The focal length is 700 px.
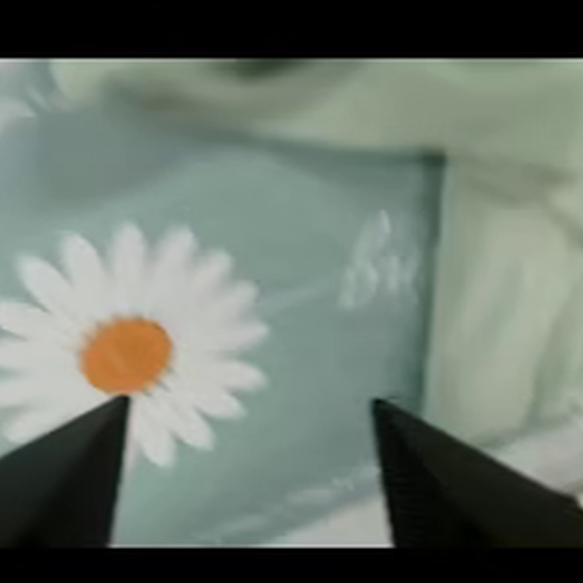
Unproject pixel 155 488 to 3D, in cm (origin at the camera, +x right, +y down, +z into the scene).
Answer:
(-6.3, 9.2, 32.3)

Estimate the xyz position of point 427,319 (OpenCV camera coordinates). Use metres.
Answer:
(0.064, 0.013, 0.334)

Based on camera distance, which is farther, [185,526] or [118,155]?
[185,526]

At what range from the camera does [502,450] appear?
377 millimetres

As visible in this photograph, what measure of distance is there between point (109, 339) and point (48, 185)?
68mm

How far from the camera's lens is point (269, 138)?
0.28 m

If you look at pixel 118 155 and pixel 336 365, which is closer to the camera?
pixel 118 155

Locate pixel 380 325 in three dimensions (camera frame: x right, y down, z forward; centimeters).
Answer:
(4.1, 1.6, 32.8)

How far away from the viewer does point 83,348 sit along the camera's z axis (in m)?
0.29

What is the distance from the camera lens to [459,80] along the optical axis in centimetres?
29.9

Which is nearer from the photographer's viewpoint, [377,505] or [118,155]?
[118,155]

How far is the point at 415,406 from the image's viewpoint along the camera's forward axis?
1.148 ft

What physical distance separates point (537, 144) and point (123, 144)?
0.594ft

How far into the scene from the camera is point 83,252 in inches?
10.92

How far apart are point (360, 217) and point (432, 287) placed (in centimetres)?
5.2

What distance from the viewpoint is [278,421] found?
330mm

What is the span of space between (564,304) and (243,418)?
16.8cm

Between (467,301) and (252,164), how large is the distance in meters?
0.12

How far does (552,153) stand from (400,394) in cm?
13.2

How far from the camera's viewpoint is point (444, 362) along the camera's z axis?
34.6cm

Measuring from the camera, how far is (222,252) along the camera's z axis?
0.29 m
